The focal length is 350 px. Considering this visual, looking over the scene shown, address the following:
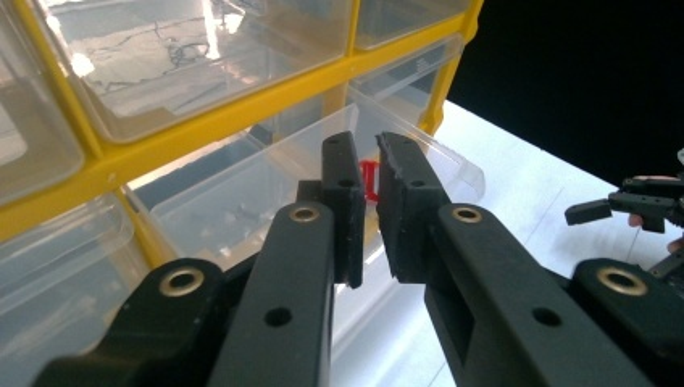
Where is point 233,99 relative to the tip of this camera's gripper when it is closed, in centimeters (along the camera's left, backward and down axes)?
(4.8, -3.0, -3.3)

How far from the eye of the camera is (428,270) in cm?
8.8

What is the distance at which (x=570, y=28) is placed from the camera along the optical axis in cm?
77.0

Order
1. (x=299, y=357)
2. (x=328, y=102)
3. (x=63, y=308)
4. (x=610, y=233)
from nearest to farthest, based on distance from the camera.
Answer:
(x=299, y=357) < (x=63, y=308) < (x=328, y=102) < (x=610, y=233)

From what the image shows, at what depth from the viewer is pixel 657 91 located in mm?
716

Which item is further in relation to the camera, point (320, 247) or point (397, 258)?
point (397, 258)

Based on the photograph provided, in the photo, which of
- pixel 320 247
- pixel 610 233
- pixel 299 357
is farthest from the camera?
pixel 610 233

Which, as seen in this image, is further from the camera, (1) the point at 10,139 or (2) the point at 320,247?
(1) the point at 10,139

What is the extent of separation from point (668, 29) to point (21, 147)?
95.6cm

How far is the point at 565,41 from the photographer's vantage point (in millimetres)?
788

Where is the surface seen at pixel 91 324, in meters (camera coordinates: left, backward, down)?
(0.109, -0.150, 0.057)

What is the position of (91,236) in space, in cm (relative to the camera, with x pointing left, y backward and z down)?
(8.4, -11.6, 1.4)

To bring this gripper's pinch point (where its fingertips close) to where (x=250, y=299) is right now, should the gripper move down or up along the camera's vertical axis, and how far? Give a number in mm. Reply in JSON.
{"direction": "down", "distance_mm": 22}

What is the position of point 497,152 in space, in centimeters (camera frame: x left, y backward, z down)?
(-22.4, -50.4, -6.0)

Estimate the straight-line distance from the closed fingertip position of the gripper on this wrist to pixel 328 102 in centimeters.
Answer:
10.1

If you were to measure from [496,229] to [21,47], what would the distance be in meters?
0.118

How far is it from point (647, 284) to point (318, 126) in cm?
13.8

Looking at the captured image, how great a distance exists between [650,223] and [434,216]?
1.284 feet

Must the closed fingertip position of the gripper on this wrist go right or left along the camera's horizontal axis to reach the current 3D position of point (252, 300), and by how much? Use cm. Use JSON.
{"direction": "left", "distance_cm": 1.9}

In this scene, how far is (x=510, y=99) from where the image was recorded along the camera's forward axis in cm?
93.1

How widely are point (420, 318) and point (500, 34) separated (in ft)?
2.737

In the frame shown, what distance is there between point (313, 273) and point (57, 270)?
0.331ft

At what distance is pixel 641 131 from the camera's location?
764 millimetres

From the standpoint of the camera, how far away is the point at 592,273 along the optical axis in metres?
0.064

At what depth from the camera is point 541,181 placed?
47.2 centimetres

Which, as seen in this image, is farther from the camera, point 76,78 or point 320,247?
point 76,78

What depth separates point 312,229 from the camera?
0.074 metres
